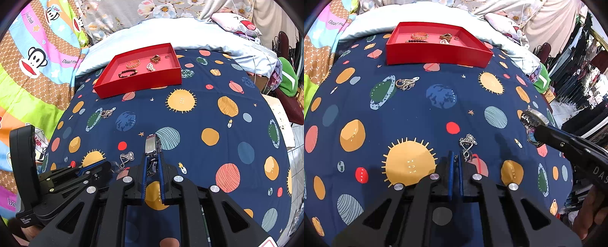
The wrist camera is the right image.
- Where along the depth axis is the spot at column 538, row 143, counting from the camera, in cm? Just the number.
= 11.0
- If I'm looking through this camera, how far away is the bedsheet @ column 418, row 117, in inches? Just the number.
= 6.1
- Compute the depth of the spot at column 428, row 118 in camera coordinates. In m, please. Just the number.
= 0.160
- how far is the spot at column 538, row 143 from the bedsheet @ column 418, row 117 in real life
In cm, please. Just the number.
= 15.7
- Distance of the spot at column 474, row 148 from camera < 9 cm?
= no
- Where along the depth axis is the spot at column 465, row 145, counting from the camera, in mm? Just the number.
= 155
